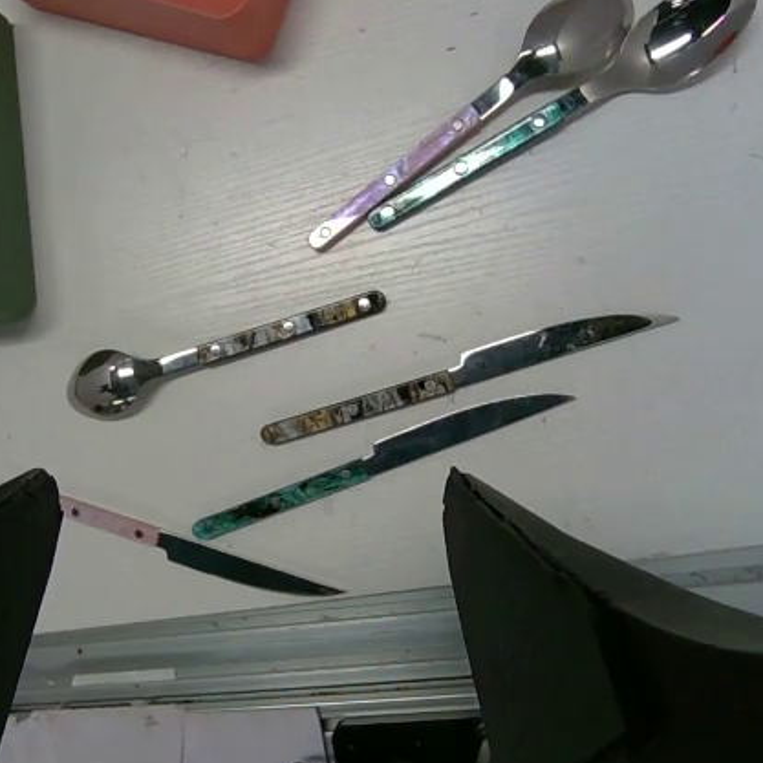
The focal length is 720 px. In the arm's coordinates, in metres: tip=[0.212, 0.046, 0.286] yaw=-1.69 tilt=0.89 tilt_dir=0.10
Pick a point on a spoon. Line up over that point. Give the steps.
Spoon: pixel (575, 37)
Going straight down, the gripper lands at: (394, 423)
Offset right in the image ~ 0.095 m
Offset up in the image ~ 0.209 m
Image right, in the arm's axes = (cos(yaw), sin(yaw)) = (cos(-1.69), sin(-1.69)) = (-0.119, -0.993)
Image up, in the arm's axes = (-sin(yaw), cos(yaw)) = (0.993, -0.119)
Move = offset right * image right + offset up * image up = 0.095 * (-0.119, -0.993) + 0.209 * (0.993, -0.119) = (0.196, -0.119) m
New position = tip + move = (0.212, 0.046) + (0.196, -0.119) = (0.408, -0.073) m
Distance to move = sqrt(0.196**2 + (-0.119)**2) = 0.229 m
Lined up to begin with (within 0.02 m)? 0.229 >= 0.02, so no
